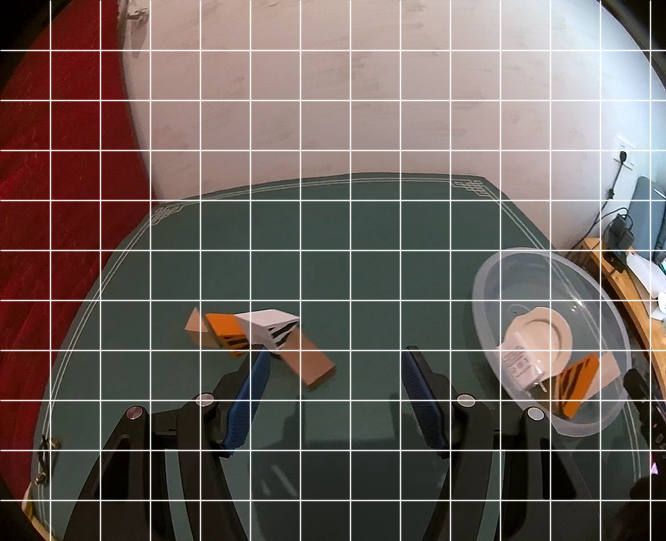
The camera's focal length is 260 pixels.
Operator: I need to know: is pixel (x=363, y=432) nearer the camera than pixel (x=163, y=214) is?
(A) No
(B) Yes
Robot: B
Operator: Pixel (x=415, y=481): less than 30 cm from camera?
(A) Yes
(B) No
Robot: A
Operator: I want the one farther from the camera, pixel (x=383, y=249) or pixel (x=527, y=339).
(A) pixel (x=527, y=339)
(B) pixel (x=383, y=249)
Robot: B
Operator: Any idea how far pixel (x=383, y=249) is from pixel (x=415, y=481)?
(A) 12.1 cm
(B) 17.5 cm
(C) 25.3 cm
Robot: C
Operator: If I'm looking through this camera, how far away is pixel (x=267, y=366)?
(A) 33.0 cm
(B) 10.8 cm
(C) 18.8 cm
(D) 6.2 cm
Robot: B
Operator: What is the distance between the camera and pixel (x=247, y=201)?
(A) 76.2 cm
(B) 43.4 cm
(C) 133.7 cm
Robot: B
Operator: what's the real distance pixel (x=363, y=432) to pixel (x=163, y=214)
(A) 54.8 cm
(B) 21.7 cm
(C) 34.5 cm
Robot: A
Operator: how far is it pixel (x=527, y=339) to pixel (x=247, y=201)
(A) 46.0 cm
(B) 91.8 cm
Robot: A
